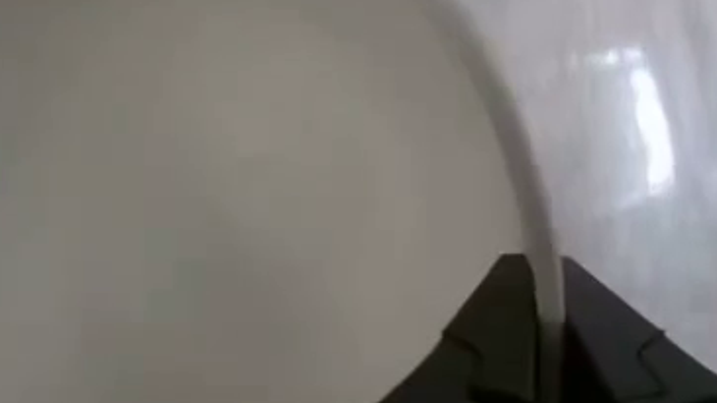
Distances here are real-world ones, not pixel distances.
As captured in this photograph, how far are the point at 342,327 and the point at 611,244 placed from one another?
6.4cm

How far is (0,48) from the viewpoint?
0.459 ft

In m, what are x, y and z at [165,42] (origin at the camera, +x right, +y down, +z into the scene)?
(-0.037, -0.032, 0.133)

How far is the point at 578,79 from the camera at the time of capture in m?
0.14

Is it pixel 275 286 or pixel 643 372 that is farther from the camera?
pixel 275 286

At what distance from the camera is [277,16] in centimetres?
12.5

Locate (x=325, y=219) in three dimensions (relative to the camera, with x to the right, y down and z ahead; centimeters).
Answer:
(-0.6, 0.3, 13.0)

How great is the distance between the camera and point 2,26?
13.8 cm

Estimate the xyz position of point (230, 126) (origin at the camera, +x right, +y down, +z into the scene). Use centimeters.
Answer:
(-2.5, -1.5, 13.4)

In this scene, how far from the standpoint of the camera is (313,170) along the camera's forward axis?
130 millimetres

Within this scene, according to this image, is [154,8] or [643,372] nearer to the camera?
[643,372]

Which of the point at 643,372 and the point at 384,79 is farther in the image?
the point at 384,79

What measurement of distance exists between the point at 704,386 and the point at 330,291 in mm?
83

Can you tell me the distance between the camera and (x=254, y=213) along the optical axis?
0.448ft

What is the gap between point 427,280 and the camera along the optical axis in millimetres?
122

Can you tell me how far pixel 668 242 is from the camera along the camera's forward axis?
0.455 ft

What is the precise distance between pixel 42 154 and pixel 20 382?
5.1cm

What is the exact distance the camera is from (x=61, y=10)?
0.443 ft

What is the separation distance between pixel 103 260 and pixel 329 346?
5.4 centimetres

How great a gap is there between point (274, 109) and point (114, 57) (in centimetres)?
3.4
